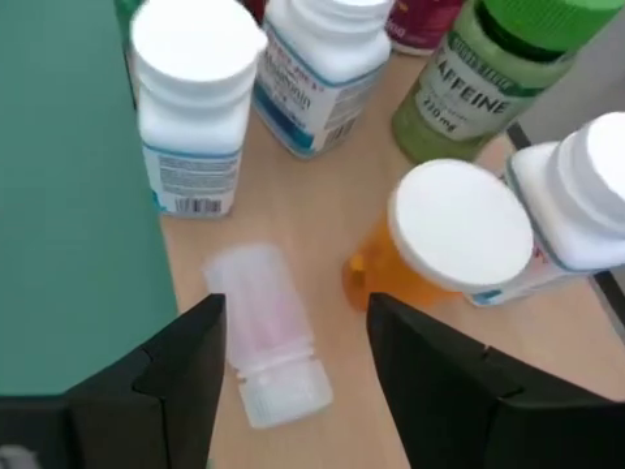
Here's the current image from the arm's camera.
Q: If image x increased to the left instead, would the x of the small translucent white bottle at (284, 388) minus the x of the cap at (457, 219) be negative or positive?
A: positive
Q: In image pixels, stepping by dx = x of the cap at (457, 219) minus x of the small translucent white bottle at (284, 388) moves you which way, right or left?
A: right
